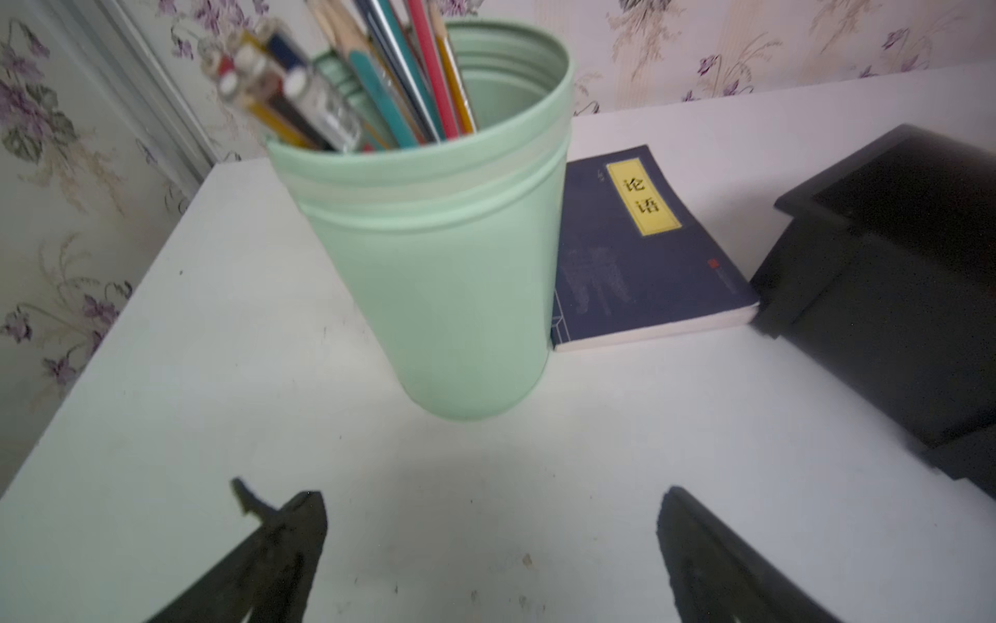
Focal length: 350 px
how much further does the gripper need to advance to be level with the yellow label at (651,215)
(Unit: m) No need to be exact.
0.22 metres or so.

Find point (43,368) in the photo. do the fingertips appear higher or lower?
The fingertips are lower in the photo.

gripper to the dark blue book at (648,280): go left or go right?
Right.

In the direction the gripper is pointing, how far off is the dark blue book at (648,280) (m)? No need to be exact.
About 0.16 metres, forward only.

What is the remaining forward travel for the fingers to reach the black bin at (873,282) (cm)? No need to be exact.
About 8 centimetres, forward only.

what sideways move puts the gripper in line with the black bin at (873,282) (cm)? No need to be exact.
Estimate: 17 centimetres right.

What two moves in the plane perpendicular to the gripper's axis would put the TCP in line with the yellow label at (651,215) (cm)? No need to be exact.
Move 13 centimetres right and 2 centimetres up.

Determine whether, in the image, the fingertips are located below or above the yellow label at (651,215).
In the image, the fingertips are below the yellow label at (651,215).

